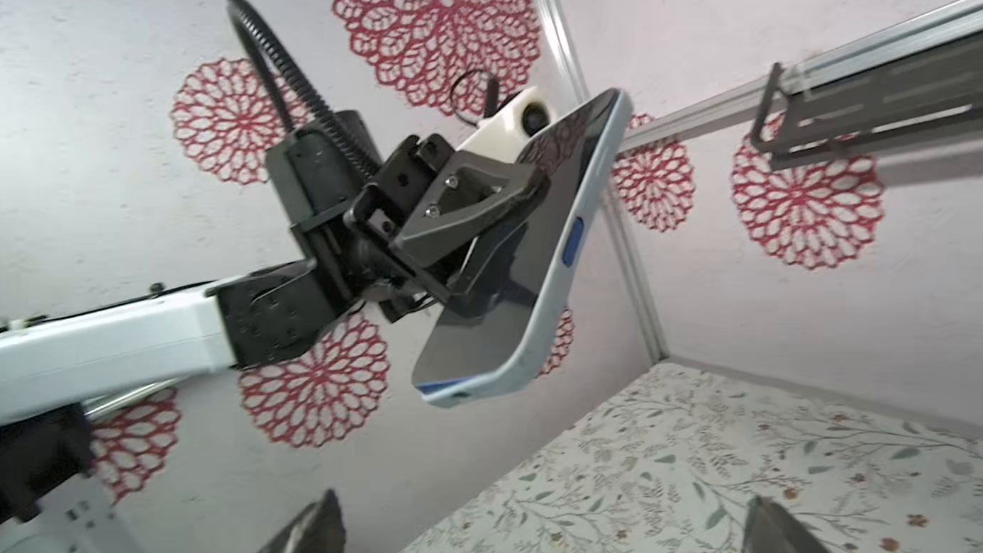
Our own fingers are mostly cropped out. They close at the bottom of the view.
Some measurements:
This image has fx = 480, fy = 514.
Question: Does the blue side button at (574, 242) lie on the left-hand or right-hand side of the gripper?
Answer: Right.

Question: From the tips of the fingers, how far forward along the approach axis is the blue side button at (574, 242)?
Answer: 8.9 centimetres.

